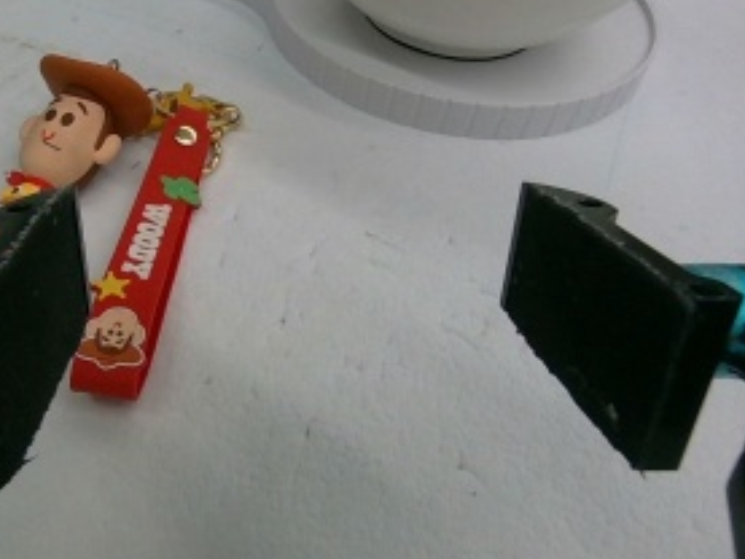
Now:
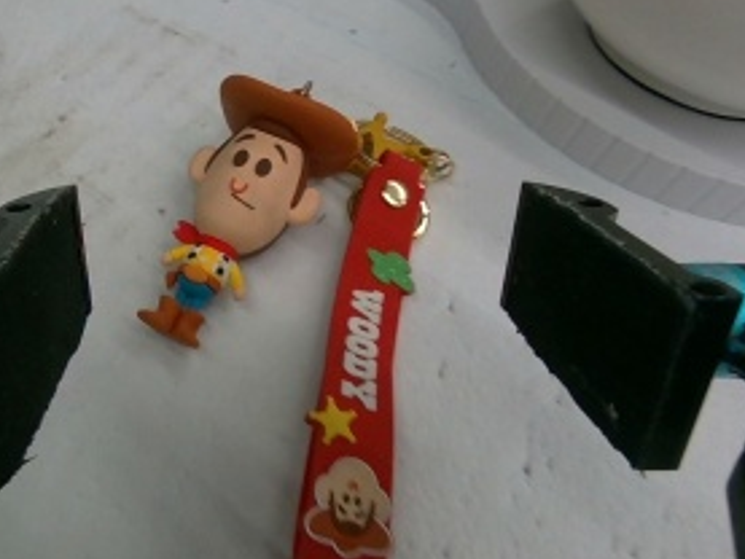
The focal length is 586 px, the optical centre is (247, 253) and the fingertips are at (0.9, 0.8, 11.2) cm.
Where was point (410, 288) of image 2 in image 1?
[196, 203]
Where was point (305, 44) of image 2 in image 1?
[137, 44]
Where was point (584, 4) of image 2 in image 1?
out of view
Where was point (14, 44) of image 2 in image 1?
out of view
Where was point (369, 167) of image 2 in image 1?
[169, 120]
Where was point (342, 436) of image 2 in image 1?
[116, 295]
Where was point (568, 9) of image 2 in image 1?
out of view
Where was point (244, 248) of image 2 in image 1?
[59, 183]
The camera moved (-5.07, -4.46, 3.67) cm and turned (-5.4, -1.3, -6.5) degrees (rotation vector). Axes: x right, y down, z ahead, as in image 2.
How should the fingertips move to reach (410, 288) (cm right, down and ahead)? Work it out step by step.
Same point in image 1: (196, 203)
Lens distortion: small
Corrected for the turn = (196, 203) rotated by (5.4, 1.3, 6.5) degrees = (218, 142)
Disparity in x = 218 - 410 = -192 px
Pixels from centre = 218 - 247 = -29 px
Depth = (focal length * move right - pixels from centre * move ahead) / disparity = (586 * (-5.07) - (-29) * 3.67) / (-192) = (-2971.02 - (-106.43)) / (-192) = -2864.59 / (-192) = 14.9 cm
Right of the camera = (x - centre x) * depth / focal length = (410 - 247) * 14.9 / 586 = 4.1 cm
Down from the camera = (y - centre y) * depth / focal length = (288 - 253) * 14.9 / 586 = 0.9 cm
From the fingertips = (right, down, depth) - fingertips = (4.1, 0.9, 14.9) - (0.9, 0.8, 11.2) = (3.2, 0.1, 3.7) cm
Would the fingertips close on that exact spot? no
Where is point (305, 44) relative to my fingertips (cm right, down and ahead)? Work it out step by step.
Same point in image 1: (137, 44)
Lens distortion: small
Corrected for the turn = (137, 44) rotated by (5.4, 1.3, 6.5) degrees = (175, -31)
Disparity in x = 175 - 305 = -130 px
Pixels from centre = 175 - 247 = -72 px
Depth = (focal length * move right - pixels from centre * move ahead) / disparity = (586 * (-5.07) - (-72) * 3.67) / (-130) = (-2971.02 - (-264.24)) / (-130) = -2706.78 / (-130) = 20.8 cm
Right of the camera = (x - centre x) * depth / focal length = (305 - 247) * 20.8 / 586 = 2.1 cm
Down from the camera = (y - centre y) * depth / focal length = (44 - 253) * 20.8 / 586 = -7.4 cm
From the fingertips = (right, down, depth) - fingertips = (2.1, -7.4, 20.8) - (0.9, 0.8, 11.2) = (1.2, -8.2, 9.6) cm
Would the fingertips close on that exact spot? no
